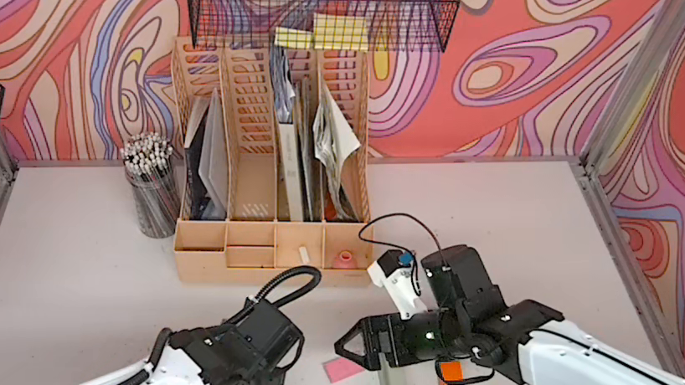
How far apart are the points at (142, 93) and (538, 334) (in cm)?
82.1
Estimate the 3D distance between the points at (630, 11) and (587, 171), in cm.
34.6
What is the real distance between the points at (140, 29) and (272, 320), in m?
0.615
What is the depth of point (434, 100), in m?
1.174
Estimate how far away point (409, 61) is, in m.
1.107
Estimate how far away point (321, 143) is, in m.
0.968
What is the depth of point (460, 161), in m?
1.253
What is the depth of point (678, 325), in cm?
102.6
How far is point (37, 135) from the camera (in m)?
1.216
